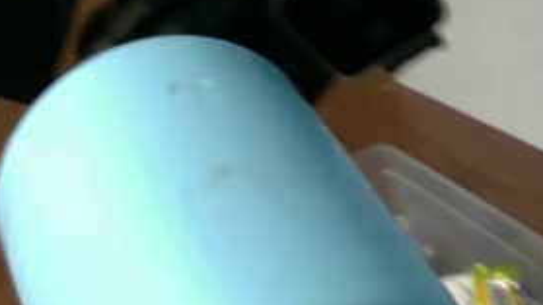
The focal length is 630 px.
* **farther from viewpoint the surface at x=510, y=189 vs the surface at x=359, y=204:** the surface at x=510, y=189
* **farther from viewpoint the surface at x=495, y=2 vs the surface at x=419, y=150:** the surface at x=419, y=150
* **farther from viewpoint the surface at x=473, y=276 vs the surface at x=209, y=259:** the surface at x=473, y=276
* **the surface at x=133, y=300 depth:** 3.8in
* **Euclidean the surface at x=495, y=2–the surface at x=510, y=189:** 8.6in
